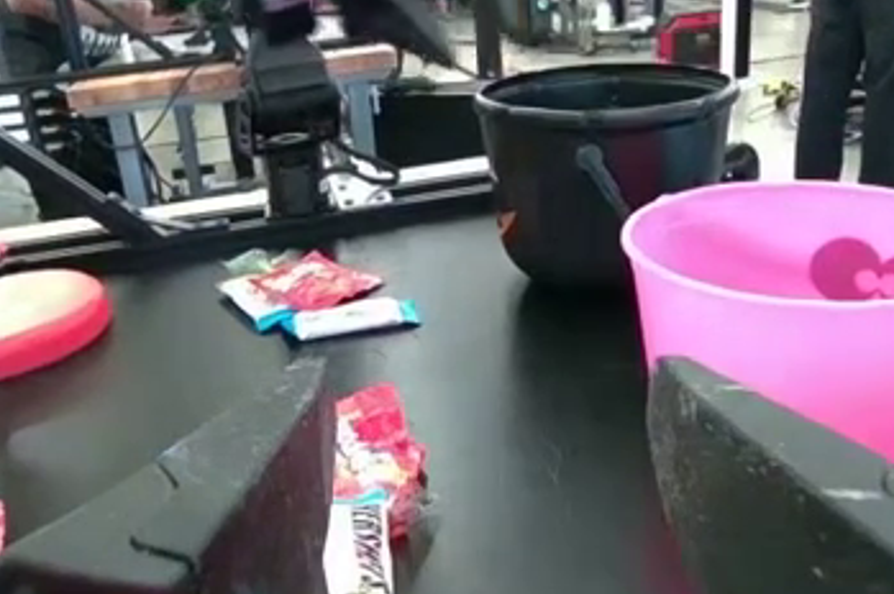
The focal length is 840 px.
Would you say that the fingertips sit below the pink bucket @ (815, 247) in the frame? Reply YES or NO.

YES.

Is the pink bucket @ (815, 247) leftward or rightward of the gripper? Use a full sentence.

Compared with the jaws, the pink bucket @ (815, 247) is off to the right.

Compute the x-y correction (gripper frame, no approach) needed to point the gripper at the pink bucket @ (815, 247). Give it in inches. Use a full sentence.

To center the pink bucket @ (815, 247) on the tool axis, the gripper moves 7.3 inches right and 3.1 inches down.

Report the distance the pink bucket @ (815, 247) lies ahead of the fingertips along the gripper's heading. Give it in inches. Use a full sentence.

Ignoring sideways offset, the pink bucket @ (815, 247) is ahead of the fingertips along the gripper's axis by 11.3 inches.

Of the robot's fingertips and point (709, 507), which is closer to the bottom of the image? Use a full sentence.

Point (709, 507) is closer to the bottom edge than the robot's fingertips.

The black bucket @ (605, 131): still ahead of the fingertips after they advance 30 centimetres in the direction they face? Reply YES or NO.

YES

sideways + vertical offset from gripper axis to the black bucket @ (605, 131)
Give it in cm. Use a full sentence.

The in-plane displacement from the gripper axis to the black bucket @ (605, 131) amounts to 10.3 centimetres right and 4.5 centimetres down.

